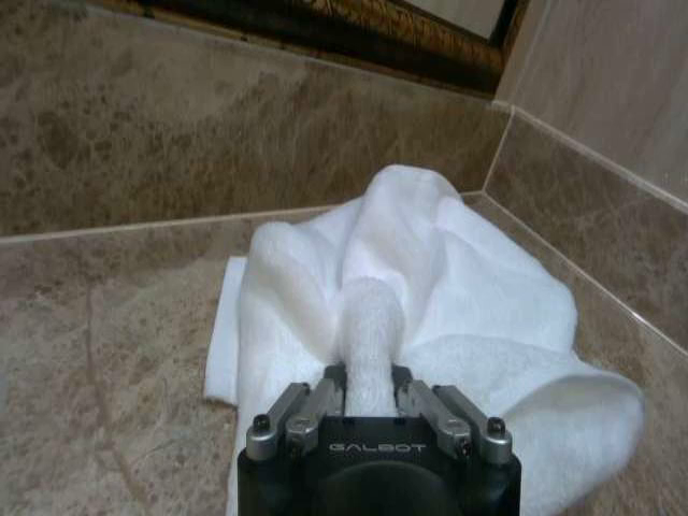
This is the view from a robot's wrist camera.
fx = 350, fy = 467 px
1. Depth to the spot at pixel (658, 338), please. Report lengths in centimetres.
44.6 cm
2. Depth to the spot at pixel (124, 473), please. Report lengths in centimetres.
15.6 cm
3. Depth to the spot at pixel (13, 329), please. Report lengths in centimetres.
18.3 cm
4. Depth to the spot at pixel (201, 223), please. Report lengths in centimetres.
29.9 cm
